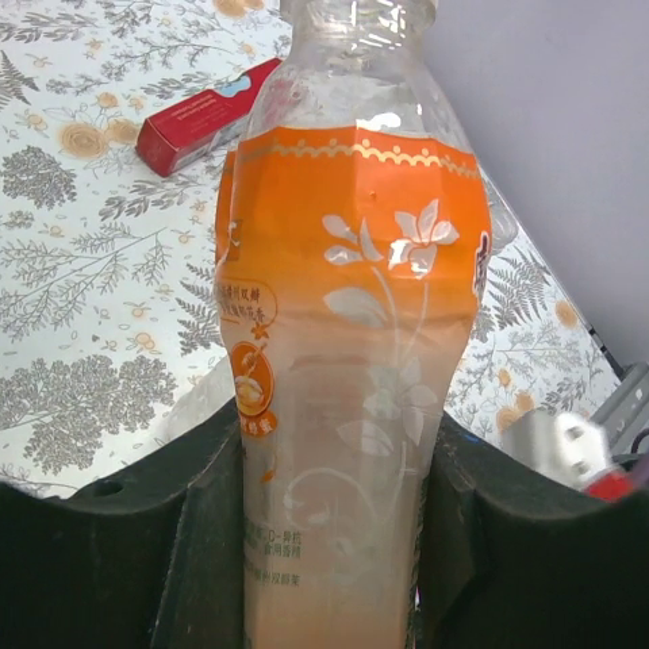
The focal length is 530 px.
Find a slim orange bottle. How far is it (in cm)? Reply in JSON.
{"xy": [353, 219], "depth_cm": 8.0}
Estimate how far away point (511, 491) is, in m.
0.076
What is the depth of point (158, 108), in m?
0.540
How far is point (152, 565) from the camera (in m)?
0.060
